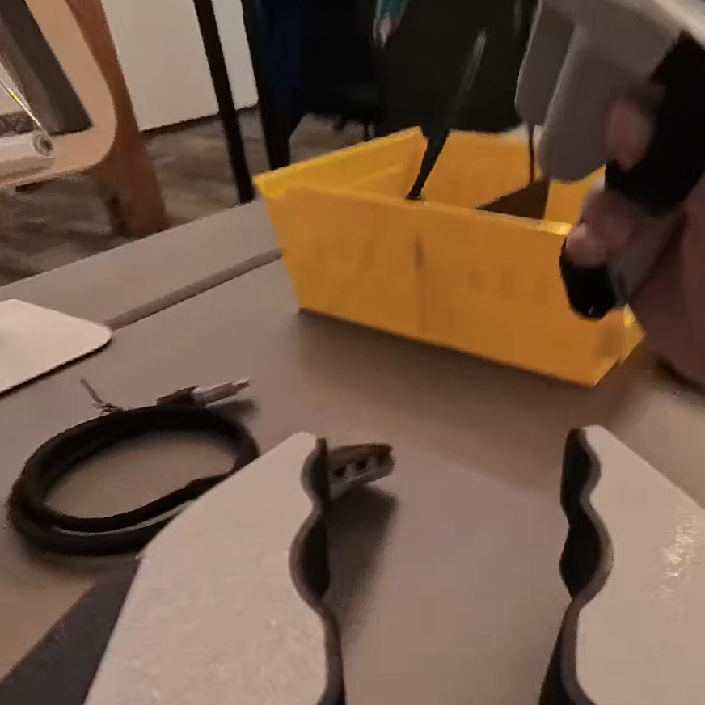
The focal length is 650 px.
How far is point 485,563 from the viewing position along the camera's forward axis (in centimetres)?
28.5

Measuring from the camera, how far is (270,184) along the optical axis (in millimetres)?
539

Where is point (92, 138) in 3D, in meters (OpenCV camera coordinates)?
(-0.168, -0.133, 0.513)

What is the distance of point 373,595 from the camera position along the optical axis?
0.276 m

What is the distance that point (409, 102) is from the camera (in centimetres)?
156.8

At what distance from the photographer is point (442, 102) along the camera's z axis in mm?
1603

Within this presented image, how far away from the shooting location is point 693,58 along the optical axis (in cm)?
19.4

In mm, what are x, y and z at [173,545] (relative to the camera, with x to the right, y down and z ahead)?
(-25, 29, 95)

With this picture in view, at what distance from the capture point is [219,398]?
1.411ft

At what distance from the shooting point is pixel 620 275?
269mm

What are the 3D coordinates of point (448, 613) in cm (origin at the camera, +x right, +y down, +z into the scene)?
(4.1, 11.4, 26.2)

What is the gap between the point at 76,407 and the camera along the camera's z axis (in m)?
0.460
